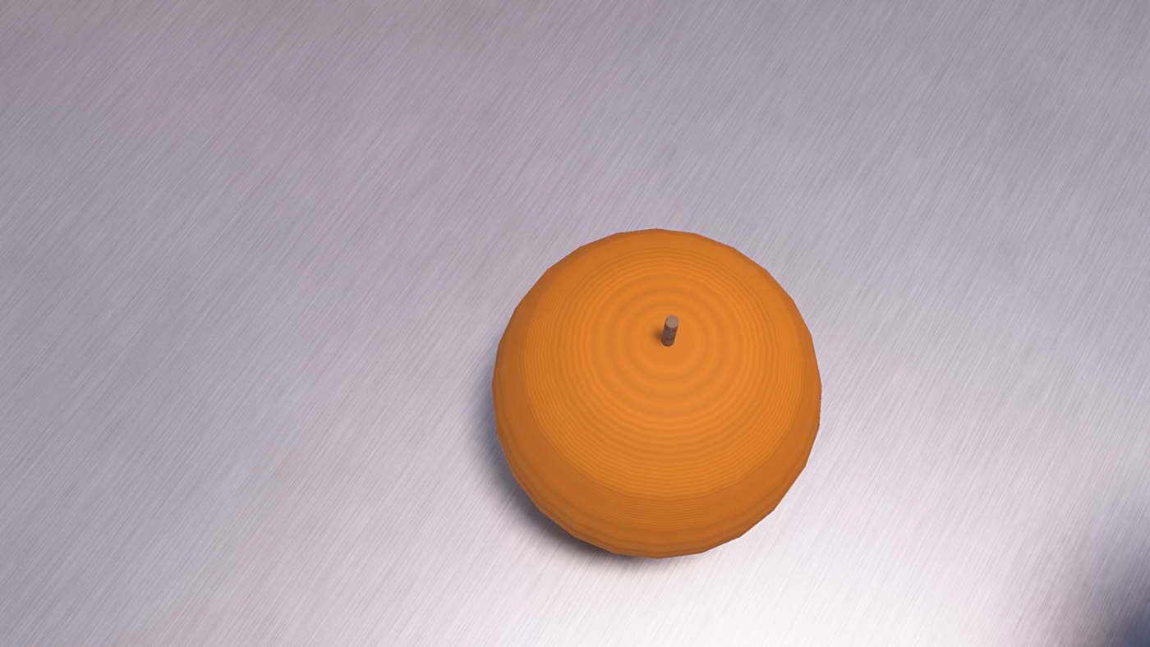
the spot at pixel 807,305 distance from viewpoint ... 0.31 m
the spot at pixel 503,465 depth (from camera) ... 0.29 m
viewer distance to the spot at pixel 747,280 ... 0.25 m
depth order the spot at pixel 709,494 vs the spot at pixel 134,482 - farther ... The spot at pixel 134,482
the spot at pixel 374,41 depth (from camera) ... 0.33 m
